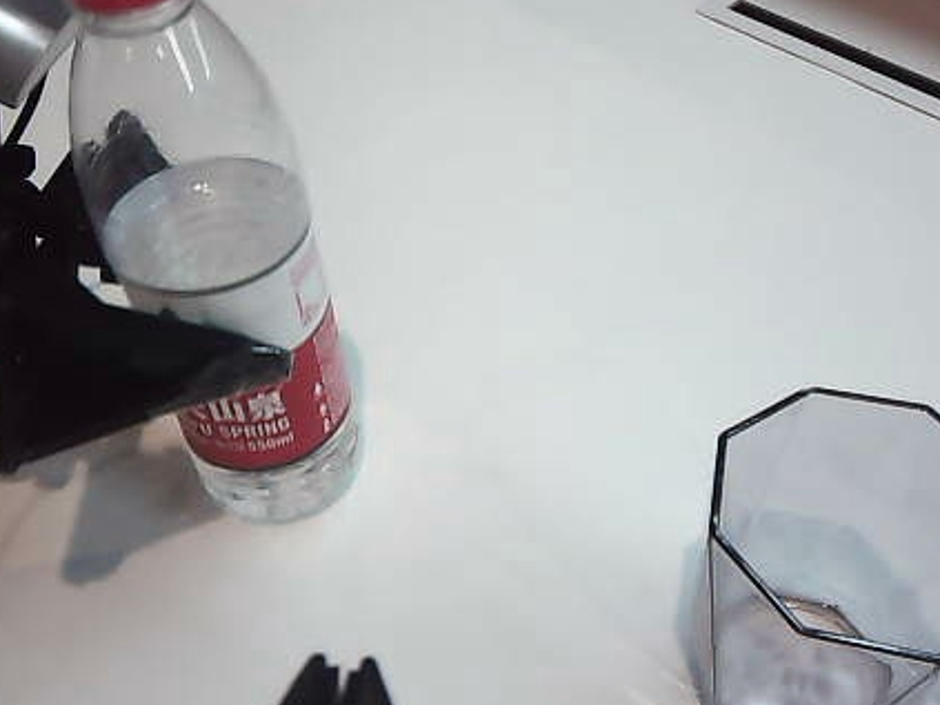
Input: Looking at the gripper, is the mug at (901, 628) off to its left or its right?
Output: Right
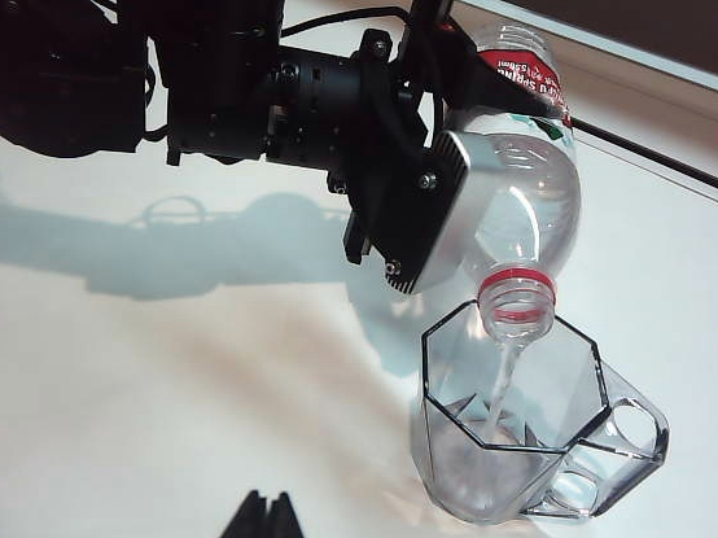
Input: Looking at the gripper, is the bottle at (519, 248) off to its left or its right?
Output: Right
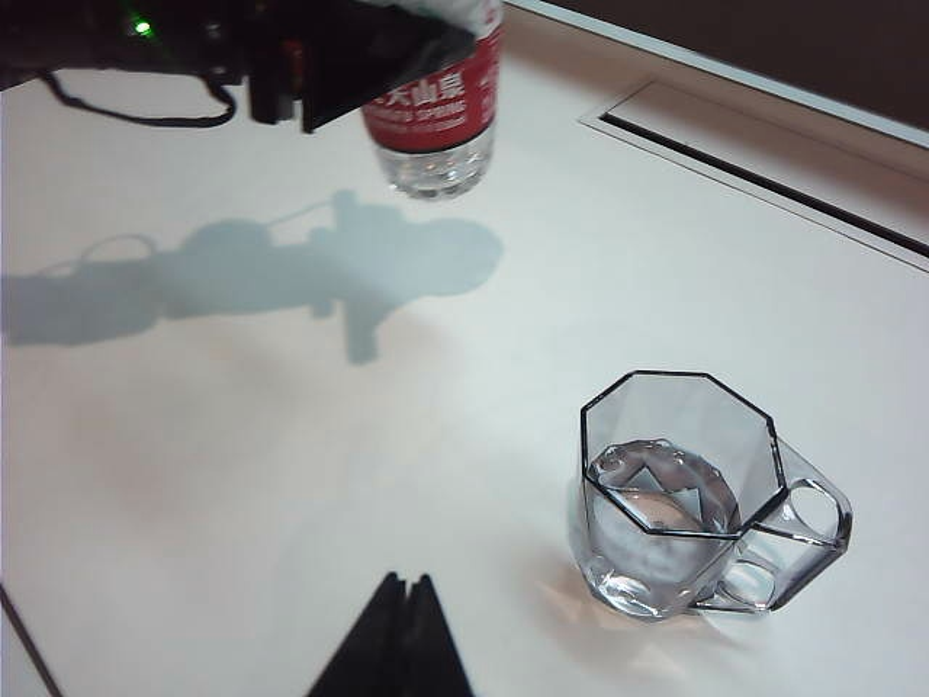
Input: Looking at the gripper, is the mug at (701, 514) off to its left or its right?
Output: Right
